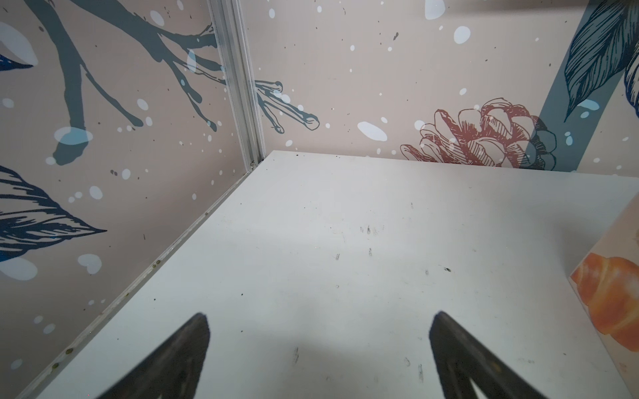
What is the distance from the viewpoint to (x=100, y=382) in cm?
17.9

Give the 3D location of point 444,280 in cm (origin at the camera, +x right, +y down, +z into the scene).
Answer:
(13.4, 8.5, 23.9)

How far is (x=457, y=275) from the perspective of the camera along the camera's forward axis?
242mm

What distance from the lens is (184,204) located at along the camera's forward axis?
0.38m

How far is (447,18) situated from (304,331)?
463 mm

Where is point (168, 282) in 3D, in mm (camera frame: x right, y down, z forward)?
(-168, 92, 251)

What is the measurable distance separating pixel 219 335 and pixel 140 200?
0.719 ft

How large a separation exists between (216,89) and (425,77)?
385 mm

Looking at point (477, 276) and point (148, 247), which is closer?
point (477, 276)

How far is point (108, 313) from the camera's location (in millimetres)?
279

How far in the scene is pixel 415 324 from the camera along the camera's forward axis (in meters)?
0.20

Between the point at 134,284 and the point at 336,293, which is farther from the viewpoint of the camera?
the point at 134,284

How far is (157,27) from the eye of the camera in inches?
12.18

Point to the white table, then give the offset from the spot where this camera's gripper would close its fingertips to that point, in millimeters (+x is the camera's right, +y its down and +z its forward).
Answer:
[311, 224], offset (-9, -11, 223)

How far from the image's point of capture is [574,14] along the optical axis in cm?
32.3

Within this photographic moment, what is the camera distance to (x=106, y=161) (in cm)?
26.8

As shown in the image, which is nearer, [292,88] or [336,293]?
[336,293]

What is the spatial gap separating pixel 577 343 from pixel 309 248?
25.2cm
